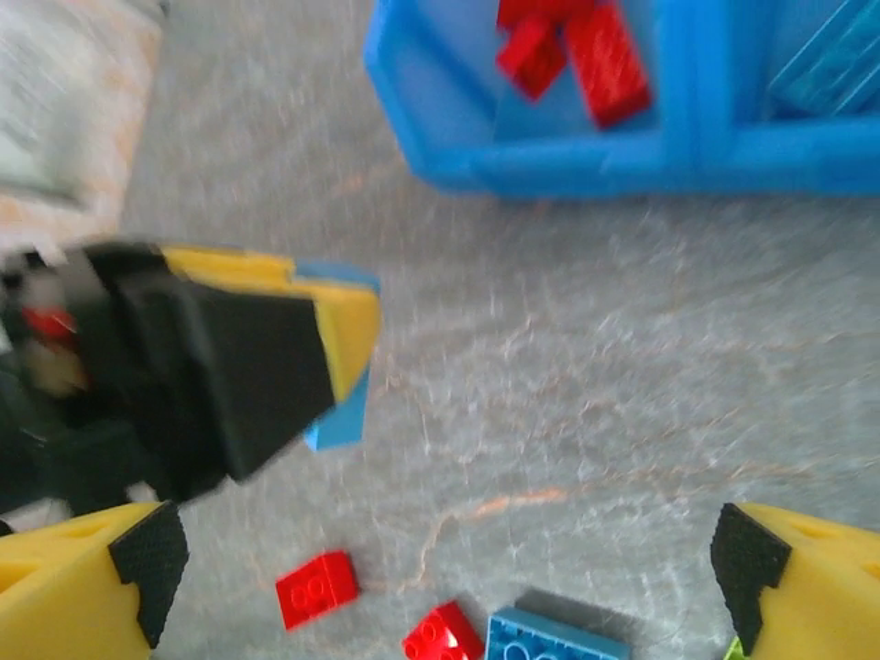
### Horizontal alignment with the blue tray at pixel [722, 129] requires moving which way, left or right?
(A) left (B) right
B

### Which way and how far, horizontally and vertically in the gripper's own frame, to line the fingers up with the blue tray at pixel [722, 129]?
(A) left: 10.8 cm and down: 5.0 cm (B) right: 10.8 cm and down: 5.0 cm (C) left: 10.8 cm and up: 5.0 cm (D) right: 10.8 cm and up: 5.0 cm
D

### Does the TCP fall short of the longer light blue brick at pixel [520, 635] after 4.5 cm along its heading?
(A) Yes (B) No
A

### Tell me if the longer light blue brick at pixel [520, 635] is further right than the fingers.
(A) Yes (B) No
A

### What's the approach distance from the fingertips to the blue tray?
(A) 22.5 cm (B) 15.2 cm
B

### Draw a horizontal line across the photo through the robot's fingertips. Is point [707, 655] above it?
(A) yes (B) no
B

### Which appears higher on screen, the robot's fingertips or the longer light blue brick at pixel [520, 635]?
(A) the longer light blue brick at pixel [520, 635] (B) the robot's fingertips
B

